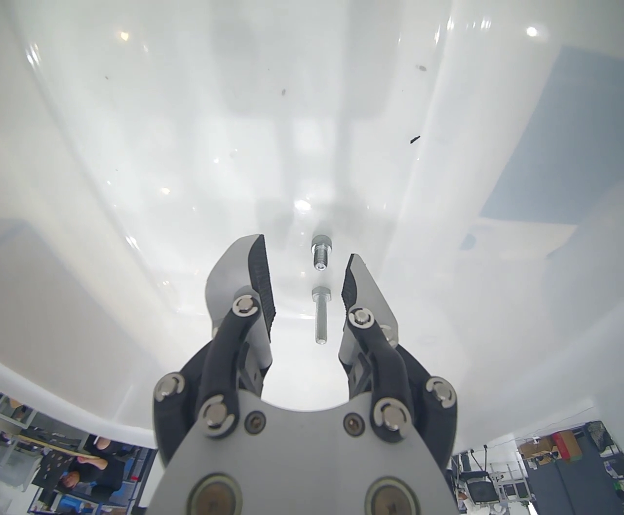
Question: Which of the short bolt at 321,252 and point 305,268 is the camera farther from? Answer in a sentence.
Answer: That would be point 305,268.

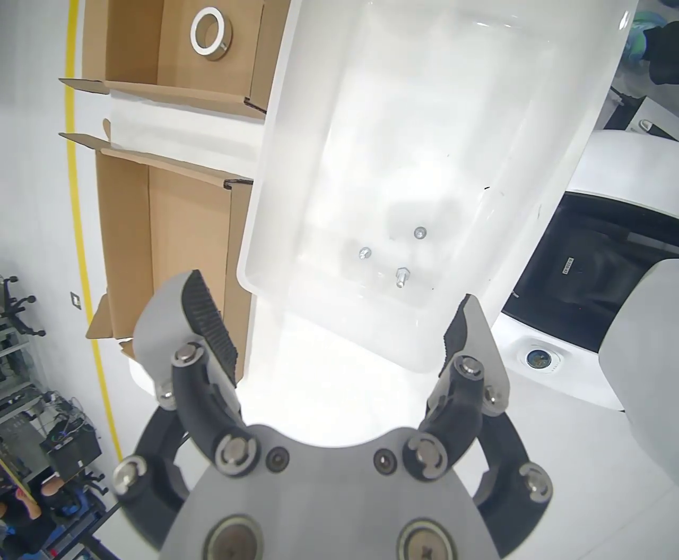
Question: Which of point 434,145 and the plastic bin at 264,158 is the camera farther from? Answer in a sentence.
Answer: That would be point 434,145.

